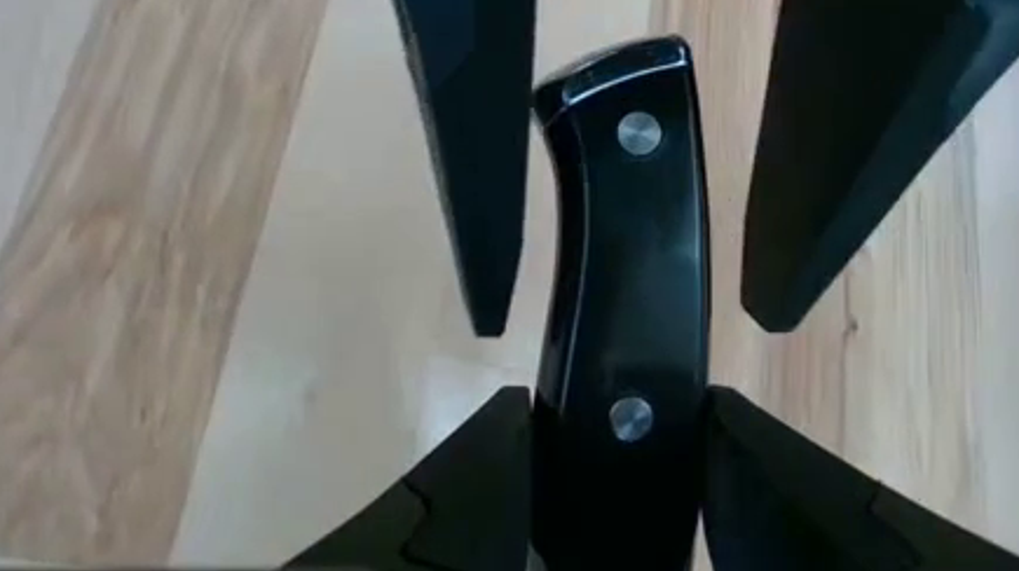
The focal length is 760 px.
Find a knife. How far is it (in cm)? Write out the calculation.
Position in the image: (612, 310)
Edge pixels: (540, 370), (706, 373)
Size in the image = √((706 − 540)² + (373 − 370)²) = 166 px
True size ≈ 2.1 cm
Depth = focal length × true size ÷ size in the image = 760 × 2.1 ÷ 166 = 9.6 cm
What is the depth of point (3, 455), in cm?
13.9
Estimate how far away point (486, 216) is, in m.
0.088
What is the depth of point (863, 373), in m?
0.220
